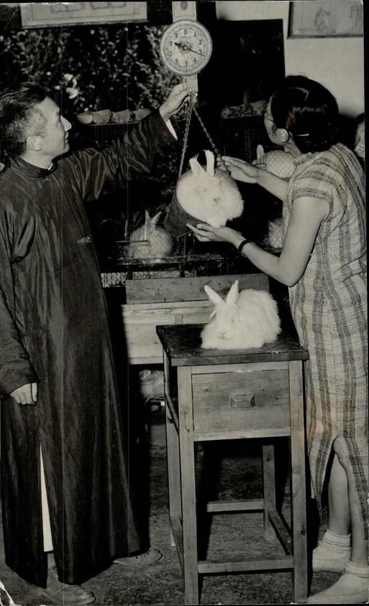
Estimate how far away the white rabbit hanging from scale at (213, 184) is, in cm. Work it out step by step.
Endpoints: (191, 158), (235, 218)
Physical size ≈ 30.1 cm
Apparent size = √((235 − 191)² + (218 − 158)²) = 74 px
Focal length ≈ 600 px
Depth = focal length × physical size / apparent size = 600 × 30.1 / 74 = 244.1 cm
